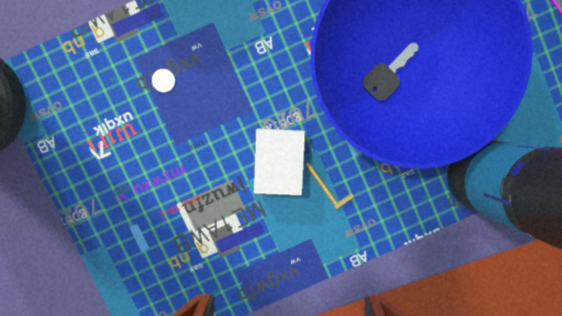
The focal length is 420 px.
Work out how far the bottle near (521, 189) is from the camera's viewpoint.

about 25.1 cm

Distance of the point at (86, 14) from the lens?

about 33.6 cm

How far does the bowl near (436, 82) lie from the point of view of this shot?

about 34.4 cm

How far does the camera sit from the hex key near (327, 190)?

about 35.0 cm

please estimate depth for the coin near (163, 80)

about 34.0 cm

